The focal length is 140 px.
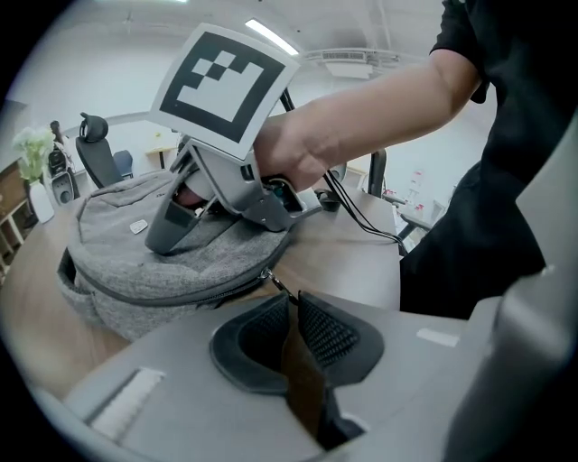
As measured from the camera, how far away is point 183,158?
0.084 meters

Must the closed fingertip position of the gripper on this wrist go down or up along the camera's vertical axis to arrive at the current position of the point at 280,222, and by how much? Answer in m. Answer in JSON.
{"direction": "up", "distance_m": 0.059}

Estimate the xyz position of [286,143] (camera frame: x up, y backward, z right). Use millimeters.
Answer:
(75, -110, -4)

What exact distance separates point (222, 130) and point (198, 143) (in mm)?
20

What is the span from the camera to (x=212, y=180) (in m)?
0.095

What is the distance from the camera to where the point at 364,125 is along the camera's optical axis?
0.339ft

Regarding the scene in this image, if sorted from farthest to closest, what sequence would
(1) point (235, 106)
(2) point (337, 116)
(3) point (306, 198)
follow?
(3) point (306, 198), (2) point (337, 116), (1) point (235, 106)

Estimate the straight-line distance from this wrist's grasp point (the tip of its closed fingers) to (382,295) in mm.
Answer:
104

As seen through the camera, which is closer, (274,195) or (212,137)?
(212,137)

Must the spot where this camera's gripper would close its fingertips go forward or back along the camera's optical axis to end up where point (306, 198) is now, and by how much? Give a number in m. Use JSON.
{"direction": "forward", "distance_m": 0.041}

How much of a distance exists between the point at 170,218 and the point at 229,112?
0.354ft

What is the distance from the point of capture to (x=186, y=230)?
11.5cm

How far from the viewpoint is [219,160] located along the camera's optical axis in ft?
0.293

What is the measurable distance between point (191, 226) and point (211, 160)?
6.7 centimetres

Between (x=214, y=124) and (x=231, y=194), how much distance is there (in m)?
0.053

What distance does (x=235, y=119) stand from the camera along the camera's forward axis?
7.3 cm

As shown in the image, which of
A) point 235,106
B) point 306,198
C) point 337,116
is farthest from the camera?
point 306,198

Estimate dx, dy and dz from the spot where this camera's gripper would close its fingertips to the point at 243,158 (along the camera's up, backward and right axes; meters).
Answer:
(0.103, 0.022, -0.042)

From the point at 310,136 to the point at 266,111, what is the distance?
4.8cm

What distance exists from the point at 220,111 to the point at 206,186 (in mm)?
63

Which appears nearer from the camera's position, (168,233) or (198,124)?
(198,124)

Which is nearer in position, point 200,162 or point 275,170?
point 200,162

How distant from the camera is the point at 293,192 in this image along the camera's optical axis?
136mm

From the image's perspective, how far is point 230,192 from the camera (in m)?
0.102

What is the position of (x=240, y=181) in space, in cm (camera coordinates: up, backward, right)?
(3.6, -10.0, -3.9)

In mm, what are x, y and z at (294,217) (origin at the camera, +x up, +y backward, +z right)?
(10, -143, 4)

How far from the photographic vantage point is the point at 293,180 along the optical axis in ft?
0.429
